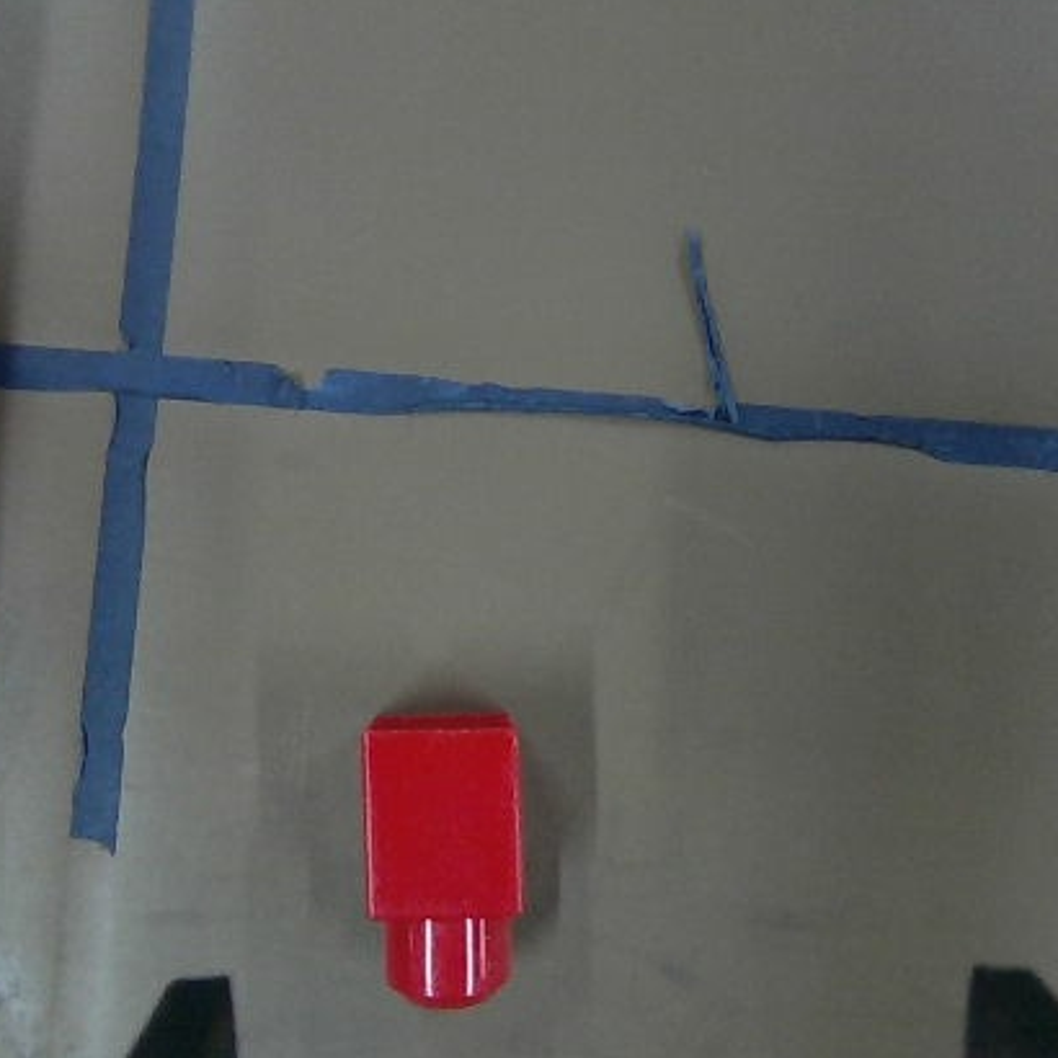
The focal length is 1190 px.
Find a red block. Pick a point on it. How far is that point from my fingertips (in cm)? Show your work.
Where the fingertips would meet: at (596, 1008), depth ~ 16.0 cm
Red block: at (439, 775), depth ~ 23.7 cm
Ahead = object depth - fingertip depth = 23.7 - 16.0 = 7.7 cm
Right of the fingertips ~ -2.6 cm
Down from the fingertips ~ -1.7 cm
Distance = sqrt(ahead**2 + right**2 + down**2) = sqrt(7.7**2 + (-2.6)**2 + (-1.7)**2) = 8.3 cm
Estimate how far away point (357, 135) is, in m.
0.27
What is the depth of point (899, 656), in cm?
27.4
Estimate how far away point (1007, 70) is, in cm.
28.1
